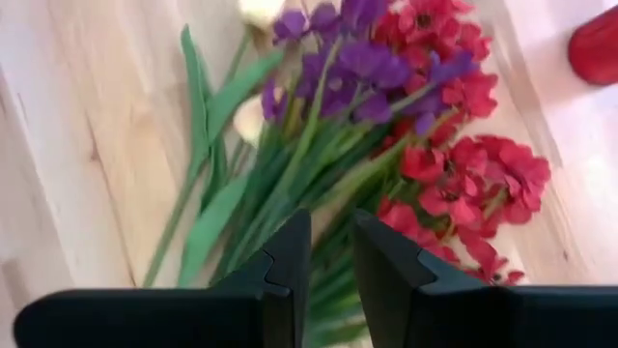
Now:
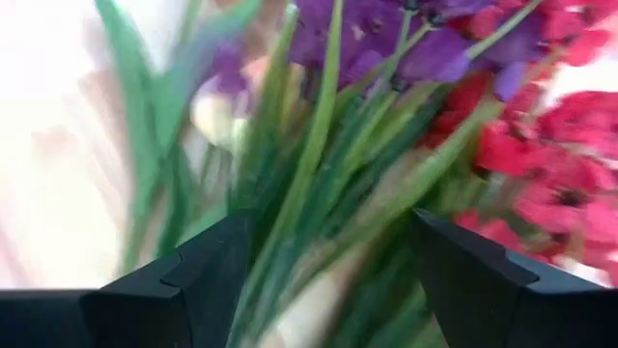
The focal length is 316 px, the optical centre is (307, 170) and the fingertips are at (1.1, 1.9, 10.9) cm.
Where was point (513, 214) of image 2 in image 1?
[418, 204]
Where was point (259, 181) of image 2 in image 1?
[268, 166]
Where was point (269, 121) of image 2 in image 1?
[279, 131]
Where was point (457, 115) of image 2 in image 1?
[393, 139]
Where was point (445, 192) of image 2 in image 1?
[384, 186]
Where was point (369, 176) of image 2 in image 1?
[336, 169]
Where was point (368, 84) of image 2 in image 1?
[335, 119]
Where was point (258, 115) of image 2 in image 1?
[272, 127]
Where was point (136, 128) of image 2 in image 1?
[197, 124]
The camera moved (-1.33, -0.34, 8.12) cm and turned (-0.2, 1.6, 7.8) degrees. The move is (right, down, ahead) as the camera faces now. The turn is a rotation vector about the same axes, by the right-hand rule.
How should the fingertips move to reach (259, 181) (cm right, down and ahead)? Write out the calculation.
Match in image 1: (268, 166)
Lens distortion: small
Corrected for the turn = (268, 166) rotated by (0.2, -1.6, -7.8) degrees = (259, 171)
Disparity in y = 171 - 181 = -10 px
Pixels from centre = 171 - 170 = 1 px
Depth = (focal length * move down - pixels from centre * move ahead) / disparity = (316 * (-0.34) - 1 * 8.12) / (-10) = (-107.44 - 8.12) / (-10) = -115.56 / (-10) = 11.6 cm
Right of the camera = (x - centre x) * depth / focal length = (259 - 307) * 11.6 / 316 = -1.8 cm
Down from the camera = (y - centre y) * depth / focal length = (181 - 170) * 11.6 / 316 = 0.4 cm
From the fingertips = (right, down, depth) - fingertips = (-1.8, 0.4, 11.6) - (1.1, 1.9, 10.9) = (-2.9, -1.5, 0.7) cm
Between the fingers? maybe
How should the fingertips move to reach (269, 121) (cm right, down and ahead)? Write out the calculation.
Match in image 1: (279, 131)
Lens distortion: small
Corrected for the turn = (279, 131) rotated by (0.2, -1.6, -7.8) degrees = (265, 135)
Disparity in y = 135 - 121 = 14 px
Pixels from centre = 135 - 170 = -35 px
Depth = (focal length * move down - pixels from centre * move ahead) / disparity = (316 * (-0.34) - (-35) * 8.12) / 14 = (-107.44 - (-284.2)) / 14 = 176.76 / 14 = 12.6 cm
Right of the camera = (x - centre x) * depth / focal length = (269 - 307) * 12.6 / 316 = -1.5 cm
Down from the camera = (y - centre y) * depth / focal length = (121 - 170) * 12.6 / 316 = -2.0 cm
From the fingertips = (right, down, depth) - fingertips = (-1.5, -2.0, 12.6) - (1.1, 1.9, 10.9) = (-2.6, -3.9, 1.7) cm
Between the fingers? no
